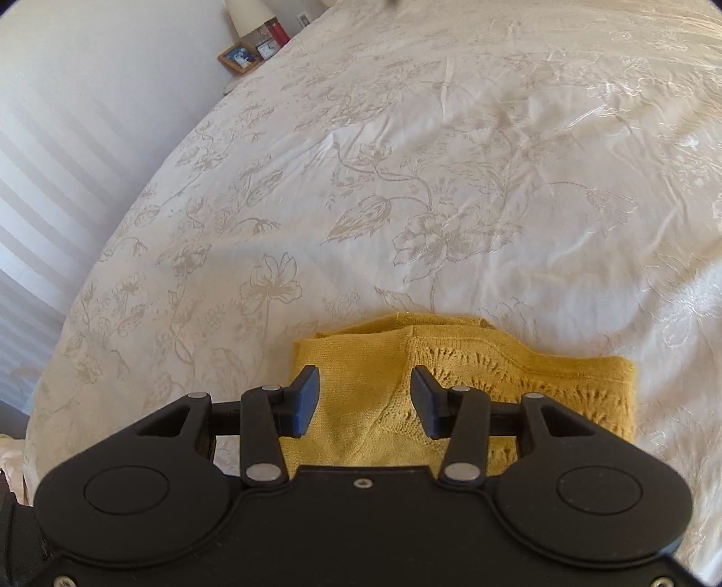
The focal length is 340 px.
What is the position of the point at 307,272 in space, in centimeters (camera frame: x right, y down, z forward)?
(-5.1, -2.0, 28.8)

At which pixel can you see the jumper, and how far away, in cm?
(473, 361), 19.1 cm

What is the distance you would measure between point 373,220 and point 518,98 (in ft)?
0.752

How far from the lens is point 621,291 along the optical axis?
16.7cm

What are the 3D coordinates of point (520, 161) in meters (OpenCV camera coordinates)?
(0.134, -0.116, 0.254)

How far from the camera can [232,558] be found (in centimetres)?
3.5

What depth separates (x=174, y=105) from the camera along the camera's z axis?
120.1 cm

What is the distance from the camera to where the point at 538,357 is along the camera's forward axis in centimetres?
17.3

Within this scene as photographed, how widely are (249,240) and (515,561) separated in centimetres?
36.2

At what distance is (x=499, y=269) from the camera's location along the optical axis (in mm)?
214

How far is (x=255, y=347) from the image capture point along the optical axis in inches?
10.62

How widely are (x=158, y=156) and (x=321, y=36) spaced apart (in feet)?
2.974

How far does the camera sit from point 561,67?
1.021 ft

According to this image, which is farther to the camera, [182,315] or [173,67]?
[173,67]

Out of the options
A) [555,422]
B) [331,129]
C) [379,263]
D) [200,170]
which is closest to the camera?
[555,422]

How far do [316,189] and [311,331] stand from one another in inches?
6.93

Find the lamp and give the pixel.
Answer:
(248,16)

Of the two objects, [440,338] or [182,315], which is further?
[182,315]

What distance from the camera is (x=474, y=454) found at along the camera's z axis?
0.201ft
